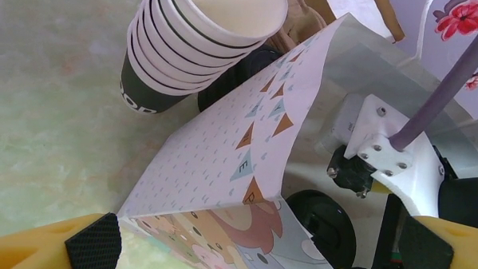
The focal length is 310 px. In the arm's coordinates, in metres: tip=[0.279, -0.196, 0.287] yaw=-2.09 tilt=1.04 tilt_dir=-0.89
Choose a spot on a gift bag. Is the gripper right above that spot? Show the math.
Gift bag: pixel (232, 161)
Going straight down, the gripper lands at: (110, 236)
Offset right in the picture ≈ 0.021 m
Offset up in the picture ≈ 0.032 m
Picture right, in the arm's axes = (cos(yaw), sin(yaw)) = (cos(-2.09), sin(-2.09)) = (-0.496, -0.868)
Picture up, in the arm's axes = (-sin(yaw), cos(yaw)) = (0.868, -0.496)
Move = offset right × picture right + offset up × picture up = 0.021 × (-0.496, -0.868) + 0.032 × (0.868, -0.496) = (0.017, -0.034) m
Goal = tip + move = (0.279, -0.196) + (0.017, -0.034) = (0.296, -0.230) m
Distance to move = √(0.017² + (-0.034)²) = 0.038 m
Lined up (within 0.02 m)? 0.038 ≥ 0.02, so no
